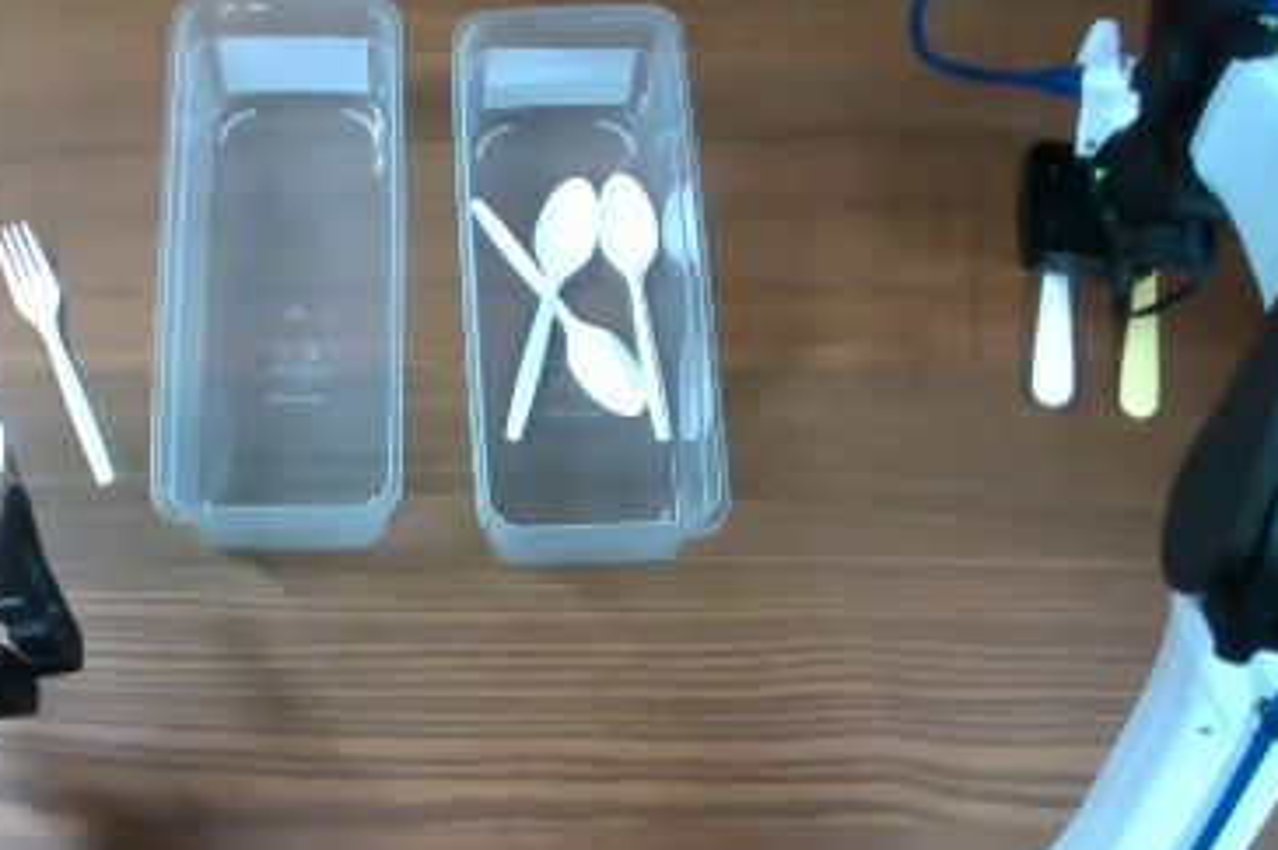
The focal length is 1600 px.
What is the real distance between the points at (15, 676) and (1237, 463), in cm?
50.4
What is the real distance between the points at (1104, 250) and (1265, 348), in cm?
33.3
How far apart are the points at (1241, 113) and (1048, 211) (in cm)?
20.5
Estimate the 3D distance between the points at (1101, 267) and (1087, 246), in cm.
1.5
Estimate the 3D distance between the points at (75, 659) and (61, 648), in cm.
1.6
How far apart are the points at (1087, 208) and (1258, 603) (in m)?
0.356
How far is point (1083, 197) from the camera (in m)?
0.854
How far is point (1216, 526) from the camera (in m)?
0.556
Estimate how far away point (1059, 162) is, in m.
0.876
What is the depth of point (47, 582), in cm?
74.1
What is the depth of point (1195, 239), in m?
0.867
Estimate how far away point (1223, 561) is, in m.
0.547
